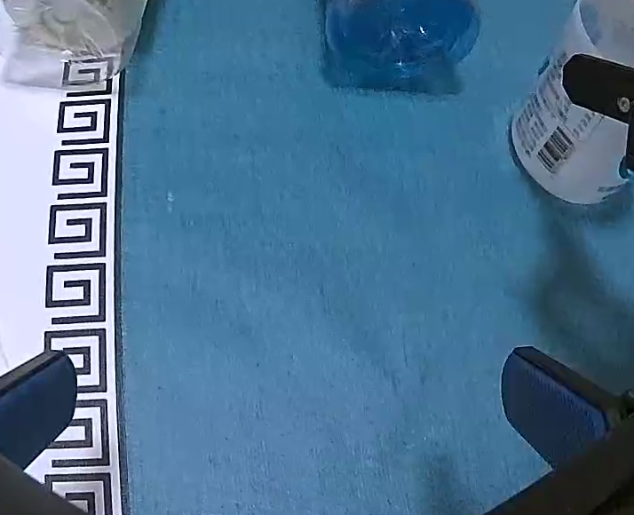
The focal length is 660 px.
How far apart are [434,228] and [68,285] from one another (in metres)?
0.141

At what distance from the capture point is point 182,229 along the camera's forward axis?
0.790 ft

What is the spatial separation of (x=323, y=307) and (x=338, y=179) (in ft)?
0.180

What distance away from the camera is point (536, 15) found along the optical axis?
0.329m

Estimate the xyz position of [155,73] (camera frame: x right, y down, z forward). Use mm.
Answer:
(-69, -78, 269)

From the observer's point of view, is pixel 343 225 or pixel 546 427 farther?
pixel 343 225

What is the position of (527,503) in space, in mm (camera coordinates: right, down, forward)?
(25, 29, 72)

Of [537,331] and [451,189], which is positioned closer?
[537,331]

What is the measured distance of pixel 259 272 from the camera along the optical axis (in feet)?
0.785

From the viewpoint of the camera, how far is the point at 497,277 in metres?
0.255

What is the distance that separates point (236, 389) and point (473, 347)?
0.290ft

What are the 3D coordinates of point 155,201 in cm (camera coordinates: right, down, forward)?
(-6.1, -2.1, 24.4)

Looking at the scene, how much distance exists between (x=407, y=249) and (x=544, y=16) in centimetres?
17.4

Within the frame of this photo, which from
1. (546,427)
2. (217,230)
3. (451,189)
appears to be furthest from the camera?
(451,189)

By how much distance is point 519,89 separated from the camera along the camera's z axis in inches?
11.88

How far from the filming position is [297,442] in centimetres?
21.5

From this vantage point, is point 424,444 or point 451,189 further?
point 451,189

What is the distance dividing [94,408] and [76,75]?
0.142 m

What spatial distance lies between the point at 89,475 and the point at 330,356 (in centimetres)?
9.2

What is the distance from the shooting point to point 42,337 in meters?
0.213

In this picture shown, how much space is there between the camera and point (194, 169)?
25.2 cm

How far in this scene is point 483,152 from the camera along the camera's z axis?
0.281 metres

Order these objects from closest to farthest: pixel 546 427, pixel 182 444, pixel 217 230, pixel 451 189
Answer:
pixel 546 427 < pixel 182 444 < pixel 217 230 < pixel 451 189
